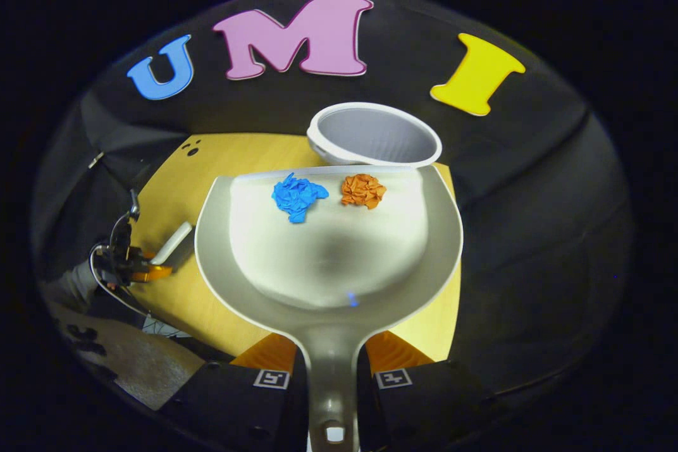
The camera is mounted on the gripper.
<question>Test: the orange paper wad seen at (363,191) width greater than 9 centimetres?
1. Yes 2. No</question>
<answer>2</answer>
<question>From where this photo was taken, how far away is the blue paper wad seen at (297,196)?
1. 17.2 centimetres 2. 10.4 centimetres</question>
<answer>1</answer>
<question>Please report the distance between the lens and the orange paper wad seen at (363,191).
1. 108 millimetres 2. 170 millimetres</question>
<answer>2</answer>
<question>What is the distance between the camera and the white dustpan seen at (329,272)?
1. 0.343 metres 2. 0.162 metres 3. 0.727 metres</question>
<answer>2</answer>
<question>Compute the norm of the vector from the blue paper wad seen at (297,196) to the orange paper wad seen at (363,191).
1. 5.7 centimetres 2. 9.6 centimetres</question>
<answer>1</answer>
